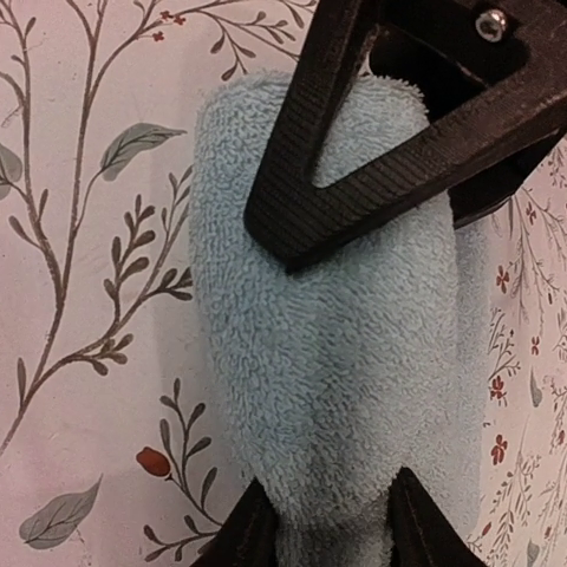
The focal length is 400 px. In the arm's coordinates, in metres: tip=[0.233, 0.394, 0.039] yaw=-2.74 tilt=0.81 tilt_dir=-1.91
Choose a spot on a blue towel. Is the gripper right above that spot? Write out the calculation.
Blue towel: pixel (347, 363)
Going straight down, the gripper lands at: (333, 486)
Error right in the image ≈ -0.005 m (measured in the arm's xy plane; from this camera angle, the point appears right of the landing spot)
Error up in the image ≈ 0.034 m
Image right, in the arm's axes = (cos(yaw), sin(yaw)) = (cos(-2.74), sin(-2.74)) = (-0.920, -0.391)
Image up, in the arm's axes = (-sin(yaw), cos(yaw)) = (0.391, -0.920)
Move = error right × image right + error up × image up = -0.005 × (-0.920, -0.391) + 0.034 × (0.391, -0.920) = (0.018, -0.029) m
Goal = tip + move = (0.233, 0.394) + (0.018, -0.029) = (0.251, 0.365) m
Distance to move = √(0.018² + (-0.029)²) = 0.034 m
Lined up (within 0.02 m)? 0.034 ≥ 0.02, so no
